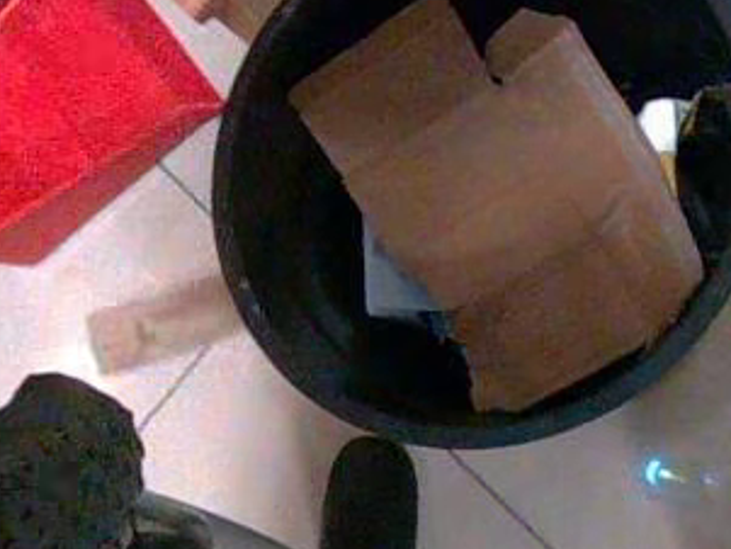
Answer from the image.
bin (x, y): (x=270, y=57)
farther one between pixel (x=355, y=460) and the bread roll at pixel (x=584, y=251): No bread roll in this image
